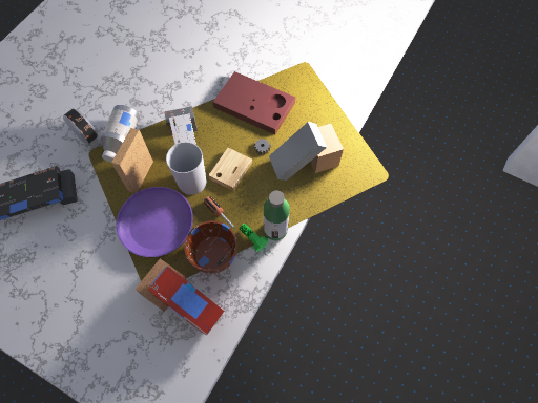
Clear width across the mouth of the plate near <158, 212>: 0.164m
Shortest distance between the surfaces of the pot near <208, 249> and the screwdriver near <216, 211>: 0.022m
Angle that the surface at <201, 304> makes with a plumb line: 64°
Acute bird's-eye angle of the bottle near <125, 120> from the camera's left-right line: 78°
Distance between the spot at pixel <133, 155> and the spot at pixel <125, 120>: 0.136m
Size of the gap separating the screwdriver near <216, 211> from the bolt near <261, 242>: 0.013m
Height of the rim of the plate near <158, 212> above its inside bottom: 0.019m
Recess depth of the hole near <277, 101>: 0.015m
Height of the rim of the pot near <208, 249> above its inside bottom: 0.051m
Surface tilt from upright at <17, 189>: 82°
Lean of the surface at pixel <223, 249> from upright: 89°
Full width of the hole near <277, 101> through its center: 0.043m
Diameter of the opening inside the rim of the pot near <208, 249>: 0.103m
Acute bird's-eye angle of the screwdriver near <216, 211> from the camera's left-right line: 48°
